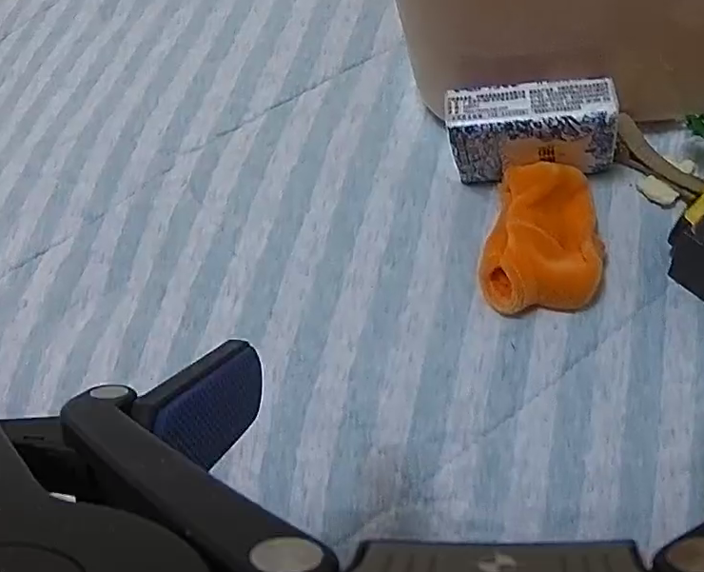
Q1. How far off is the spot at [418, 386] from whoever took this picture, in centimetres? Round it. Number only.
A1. 25

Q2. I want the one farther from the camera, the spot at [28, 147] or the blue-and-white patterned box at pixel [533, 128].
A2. spot at [28, 147]

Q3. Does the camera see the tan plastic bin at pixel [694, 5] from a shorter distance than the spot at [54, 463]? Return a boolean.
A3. False

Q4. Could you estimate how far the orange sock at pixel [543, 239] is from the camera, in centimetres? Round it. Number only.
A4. 25

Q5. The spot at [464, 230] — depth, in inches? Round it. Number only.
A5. 11

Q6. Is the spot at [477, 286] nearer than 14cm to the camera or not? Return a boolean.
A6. False

